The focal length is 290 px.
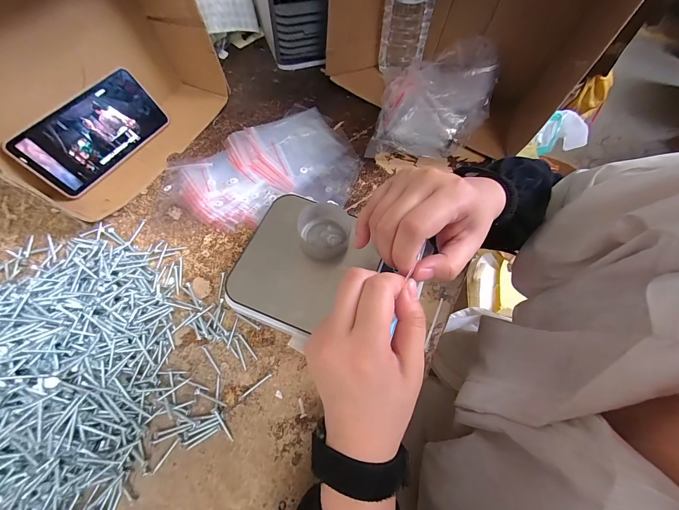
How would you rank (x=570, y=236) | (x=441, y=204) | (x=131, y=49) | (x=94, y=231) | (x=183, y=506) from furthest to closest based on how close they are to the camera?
(x=131, y=49)
(x=94, y=231)
(x=570, y=236)
(x=183, y=506)
(x=441, y=204)

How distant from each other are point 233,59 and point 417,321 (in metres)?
0.553

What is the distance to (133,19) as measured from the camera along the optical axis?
1.227ft

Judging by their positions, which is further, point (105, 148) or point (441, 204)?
point (105, 148)

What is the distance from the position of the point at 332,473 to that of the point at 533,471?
148 mm

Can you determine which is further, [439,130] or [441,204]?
[439,130]

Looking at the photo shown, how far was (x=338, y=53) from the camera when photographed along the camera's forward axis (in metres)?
0.449

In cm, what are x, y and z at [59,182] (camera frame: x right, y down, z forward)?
(-33.1, -8.6, 34.2)

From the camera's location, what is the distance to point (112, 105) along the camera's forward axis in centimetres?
36.6

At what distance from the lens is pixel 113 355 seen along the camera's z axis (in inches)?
10.70

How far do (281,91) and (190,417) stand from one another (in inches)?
18.38

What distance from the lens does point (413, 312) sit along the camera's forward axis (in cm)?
18.2

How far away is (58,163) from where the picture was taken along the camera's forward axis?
1.108ft

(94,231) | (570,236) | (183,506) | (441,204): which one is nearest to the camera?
(441,204)

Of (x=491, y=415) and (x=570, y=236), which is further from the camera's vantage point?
(x=570, y=236)

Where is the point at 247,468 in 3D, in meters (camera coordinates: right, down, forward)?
(-0.081, 0.188, 0.255)

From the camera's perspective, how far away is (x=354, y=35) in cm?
44.6

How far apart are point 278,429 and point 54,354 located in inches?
8.28

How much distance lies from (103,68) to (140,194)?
16.1 centimetres

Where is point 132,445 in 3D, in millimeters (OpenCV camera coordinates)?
(-179, 164, 250)

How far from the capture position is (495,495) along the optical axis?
0.220 meters

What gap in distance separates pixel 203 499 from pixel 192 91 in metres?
0.515

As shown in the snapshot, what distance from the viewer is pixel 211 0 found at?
18.11 inches
